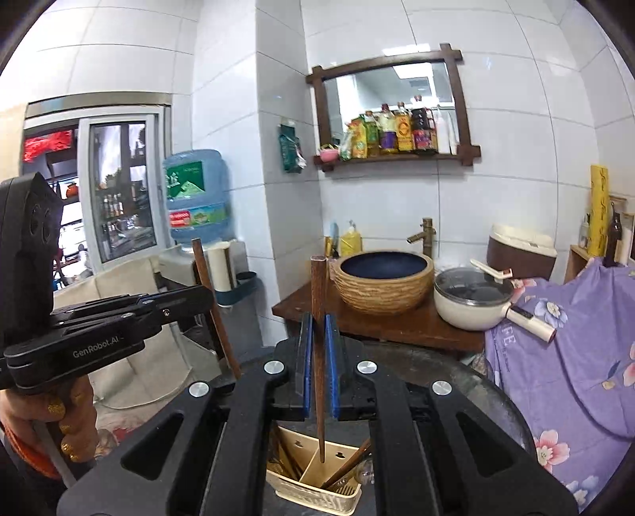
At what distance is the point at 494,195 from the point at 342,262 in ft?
2.362

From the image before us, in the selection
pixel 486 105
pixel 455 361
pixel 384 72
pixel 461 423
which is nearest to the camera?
pixel 461 423

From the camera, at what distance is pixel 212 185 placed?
87.7cm

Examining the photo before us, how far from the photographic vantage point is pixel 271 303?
1.054 metres

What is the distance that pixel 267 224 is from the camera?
3.061 ft

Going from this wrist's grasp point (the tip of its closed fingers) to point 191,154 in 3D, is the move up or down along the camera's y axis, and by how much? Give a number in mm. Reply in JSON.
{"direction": "up", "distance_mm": 426}

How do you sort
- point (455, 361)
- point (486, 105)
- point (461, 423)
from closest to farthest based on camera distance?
point (461, 423) < point (455, 361) < point (486, 105)

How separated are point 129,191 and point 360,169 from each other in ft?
3.738

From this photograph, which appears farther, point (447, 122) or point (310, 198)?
point (310, 198)

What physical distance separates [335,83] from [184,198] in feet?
2.954

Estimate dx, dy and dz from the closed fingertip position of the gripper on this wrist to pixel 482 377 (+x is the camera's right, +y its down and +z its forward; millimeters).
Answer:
(403, 258, 318)

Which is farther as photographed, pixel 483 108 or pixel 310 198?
pixel 310 198

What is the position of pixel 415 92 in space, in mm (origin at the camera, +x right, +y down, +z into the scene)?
(433, -726, 839)

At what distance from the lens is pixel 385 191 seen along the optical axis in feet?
3.473

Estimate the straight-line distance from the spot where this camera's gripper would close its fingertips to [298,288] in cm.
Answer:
99.7

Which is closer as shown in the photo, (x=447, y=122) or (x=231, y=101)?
(x=447, y=122)

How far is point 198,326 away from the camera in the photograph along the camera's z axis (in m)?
1.005

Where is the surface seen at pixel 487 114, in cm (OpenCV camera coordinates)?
(71.6, -60.0, 70.7)

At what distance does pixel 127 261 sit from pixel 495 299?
1.397 metres

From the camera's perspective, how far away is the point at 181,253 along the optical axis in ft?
2.976

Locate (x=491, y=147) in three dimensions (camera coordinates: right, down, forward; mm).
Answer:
(727, -455, 751)

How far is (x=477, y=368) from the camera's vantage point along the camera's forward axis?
0.551m

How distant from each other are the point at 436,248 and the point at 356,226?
39.8cm

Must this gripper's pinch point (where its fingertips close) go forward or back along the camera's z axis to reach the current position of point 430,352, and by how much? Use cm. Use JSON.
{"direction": "forward", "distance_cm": 46.3}

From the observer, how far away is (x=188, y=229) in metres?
0.858

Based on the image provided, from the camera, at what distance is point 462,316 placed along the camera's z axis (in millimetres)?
610

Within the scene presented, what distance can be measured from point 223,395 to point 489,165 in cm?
112.2
